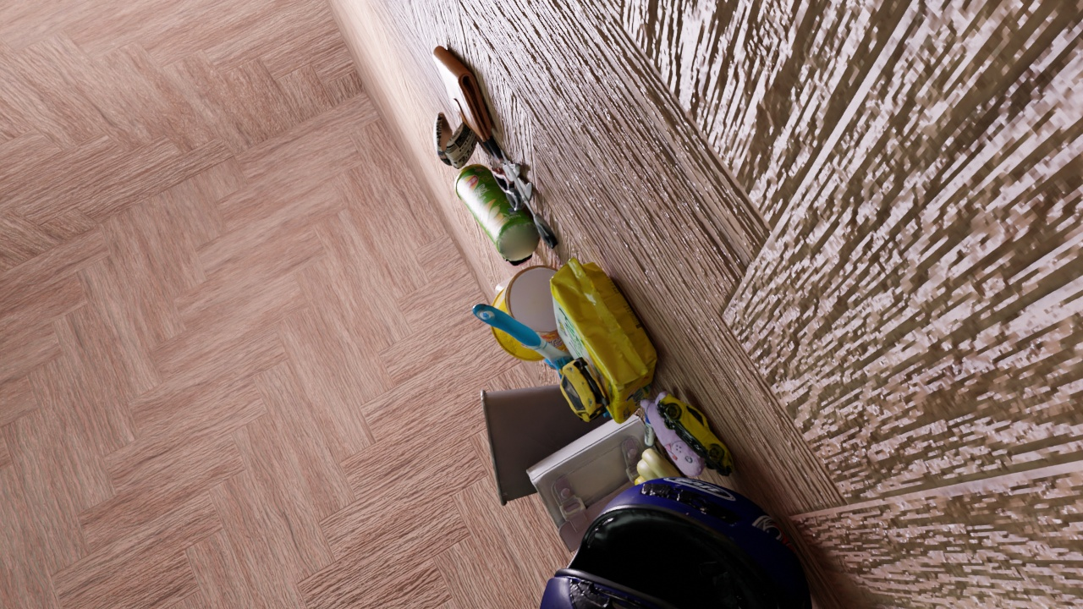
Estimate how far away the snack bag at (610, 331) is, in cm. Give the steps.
Edges: (559, 268), (643, 398)
Physical size ≈ 19.0 cm
Apparent size = √((643 - 559)² + (398 - 268)²) = 155 px
Focal length ≈ 780 px
Depth = focal length · physical size / apparent size = 780 · 19.0 / 155 = 95.6 cm
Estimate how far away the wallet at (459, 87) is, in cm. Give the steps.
Edges: (445, 48), (483, 141)
Physical size ≈ 14.3 cm
Apparent size = √((483 - 445)² + (141 - 48)²) = 100 px
Depth = focal length · physical size / apparent size = 780 · 14.3 / 100 = 111.5 cm
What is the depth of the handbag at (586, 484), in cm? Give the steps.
Edges: (536, 492), (644, 427)
Physical size ≈ 19.8 cm
Apparent size = √((644 - 536)² + (492 - 427)²) = 126 px
Depth = focal length · physical size / apparent size = 780 · 19.8 / 126 = 122.6 cm
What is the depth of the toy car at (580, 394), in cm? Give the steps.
Edges: (568, 362), (596, 418)
Physical size ≈ 7.6 cm
Apparent size = √((596 - 568)² + (418 - 362)²) = 63 px
Depth = focal length · physical size / apparent size = 780 · 7.6 / 63 = 94.1 cm
